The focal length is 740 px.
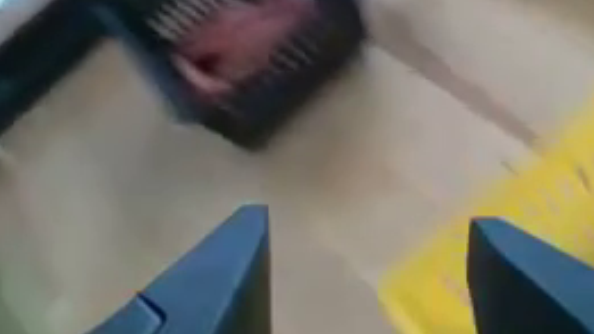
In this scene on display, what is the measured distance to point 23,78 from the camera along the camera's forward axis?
526mm

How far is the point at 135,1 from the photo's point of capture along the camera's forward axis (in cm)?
47.3

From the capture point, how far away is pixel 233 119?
36.5cm

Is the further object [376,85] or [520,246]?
[376,85]

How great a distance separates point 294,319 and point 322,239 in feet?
0.125

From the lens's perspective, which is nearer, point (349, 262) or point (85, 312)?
point (349, 262)

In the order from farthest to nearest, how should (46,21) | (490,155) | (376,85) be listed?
1. (46,21)
2. (376,85)
3. (490,155)

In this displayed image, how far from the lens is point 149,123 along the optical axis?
1.471ft

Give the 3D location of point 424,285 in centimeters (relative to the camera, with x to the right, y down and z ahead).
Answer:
(4.1, 3.8, 24.2)

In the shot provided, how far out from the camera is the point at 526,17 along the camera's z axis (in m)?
0.349

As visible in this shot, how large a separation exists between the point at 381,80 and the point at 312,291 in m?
0.115

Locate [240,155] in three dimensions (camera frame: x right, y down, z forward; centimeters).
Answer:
(-3.0, -0.7, 39.4)

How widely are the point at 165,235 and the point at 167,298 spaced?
318 mm

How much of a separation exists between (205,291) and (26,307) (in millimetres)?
365

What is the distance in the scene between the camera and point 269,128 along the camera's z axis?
1.260ft

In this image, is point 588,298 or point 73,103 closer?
point 588,298

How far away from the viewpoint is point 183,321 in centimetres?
7.1

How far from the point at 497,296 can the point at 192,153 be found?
1.090ft

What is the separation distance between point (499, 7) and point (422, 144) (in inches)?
3.32

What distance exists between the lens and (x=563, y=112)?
31.0 centimetres

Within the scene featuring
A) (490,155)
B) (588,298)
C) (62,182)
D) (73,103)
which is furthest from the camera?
(73,103)

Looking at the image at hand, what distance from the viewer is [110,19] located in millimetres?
436

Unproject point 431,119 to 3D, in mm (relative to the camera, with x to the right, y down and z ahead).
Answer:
(63, -23, 344)
